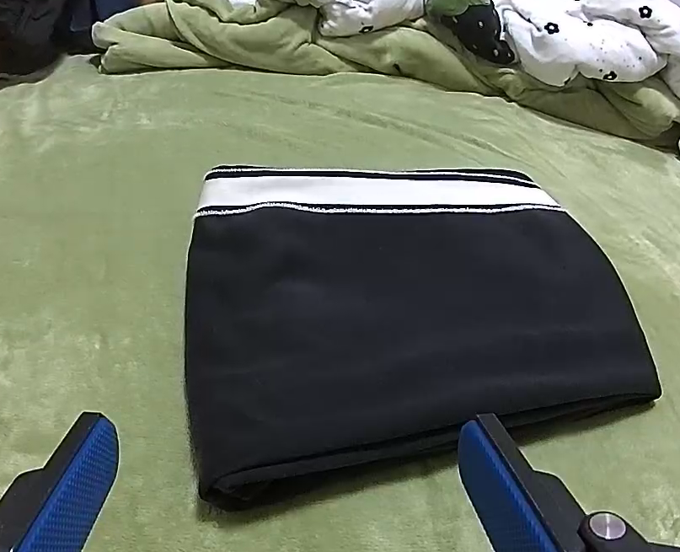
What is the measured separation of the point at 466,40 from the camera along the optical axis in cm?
86.6

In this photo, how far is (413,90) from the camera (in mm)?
848

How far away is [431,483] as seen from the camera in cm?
27.6

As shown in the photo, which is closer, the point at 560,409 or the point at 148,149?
the point at 560,409

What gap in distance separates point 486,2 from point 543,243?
25.65 inches

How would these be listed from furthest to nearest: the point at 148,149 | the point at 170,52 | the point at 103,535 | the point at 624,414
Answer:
the point at 170,52
the point at 148,149
the point at 624,414
the point at 103,535

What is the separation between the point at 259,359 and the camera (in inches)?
11.64

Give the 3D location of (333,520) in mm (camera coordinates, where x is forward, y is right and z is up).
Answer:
(252, -1, -128)

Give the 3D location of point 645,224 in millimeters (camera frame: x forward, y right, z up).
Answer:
(586, 398, 66)

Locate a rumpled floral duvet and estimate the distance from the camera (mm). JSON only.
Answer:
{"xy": [550, 27], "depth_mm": 779}

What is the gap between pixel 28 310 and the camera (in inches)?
13.51

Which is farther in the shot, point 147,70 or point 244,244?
point 147,70

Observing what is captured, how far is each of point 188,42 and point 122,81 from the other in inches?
5.57

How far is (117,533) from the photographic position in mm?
224

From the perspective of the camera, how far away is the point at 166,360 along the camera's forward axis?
32.4cm

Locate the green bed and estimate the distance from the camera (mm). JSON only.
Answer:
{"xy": [45, 221], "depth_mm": 445}

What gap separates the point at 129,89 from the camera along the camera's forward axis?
762 millimetres

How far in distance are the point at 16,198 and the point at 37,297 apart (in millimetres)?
188

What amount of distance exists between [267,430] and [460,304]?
0.165m

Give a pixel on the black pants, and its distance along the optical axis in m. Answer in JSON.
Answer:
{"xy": [398, 322], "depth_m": 0.332}
